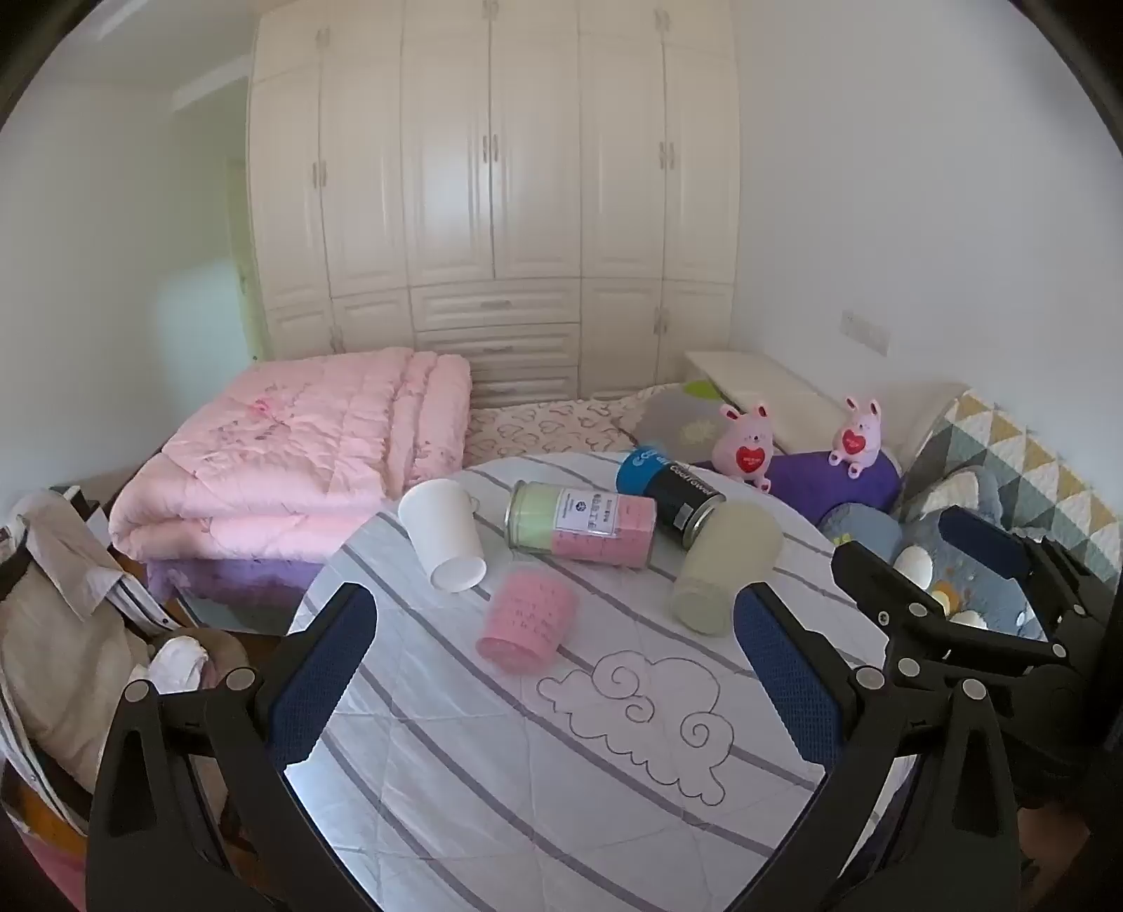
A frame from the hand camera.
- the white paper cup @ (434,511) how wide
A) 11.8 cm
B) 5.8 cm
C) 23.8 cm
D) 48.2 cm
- B
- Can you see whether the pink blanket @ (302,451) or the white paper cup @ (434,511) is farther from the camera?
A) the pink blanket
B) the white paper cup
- A
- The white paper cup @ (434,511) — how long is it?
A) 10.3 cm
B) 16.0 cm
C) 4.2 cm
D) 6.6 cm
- A
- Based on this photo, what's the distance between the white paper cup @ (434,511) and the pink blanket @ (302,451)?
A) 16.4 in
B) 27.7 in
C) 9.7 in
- B
